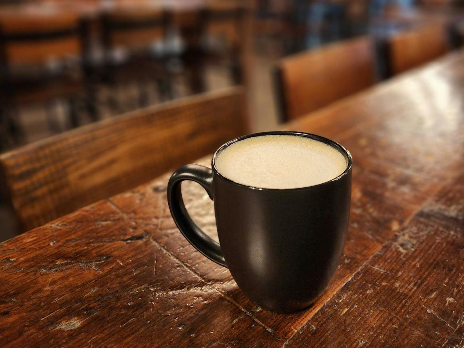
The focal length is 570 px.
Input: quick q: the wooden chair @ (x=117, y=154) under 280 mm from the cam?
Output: no
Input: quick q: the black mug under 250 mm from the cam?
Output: no
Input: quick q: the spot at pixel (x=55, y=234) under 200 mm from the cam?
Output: no
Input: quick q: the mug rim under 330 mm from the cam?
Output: no
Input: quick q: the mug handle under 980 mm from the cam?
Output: yes
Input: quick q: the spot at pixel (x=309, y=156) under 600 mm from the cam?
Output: yes
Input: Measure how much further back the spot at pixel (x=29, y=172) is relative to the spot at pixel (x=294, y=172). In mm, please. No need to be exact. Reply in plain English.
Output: The depth gap between the spot at pixel (x=294, y=172) and the farther spot at pixel (x=29, y=172) is 204 mm.
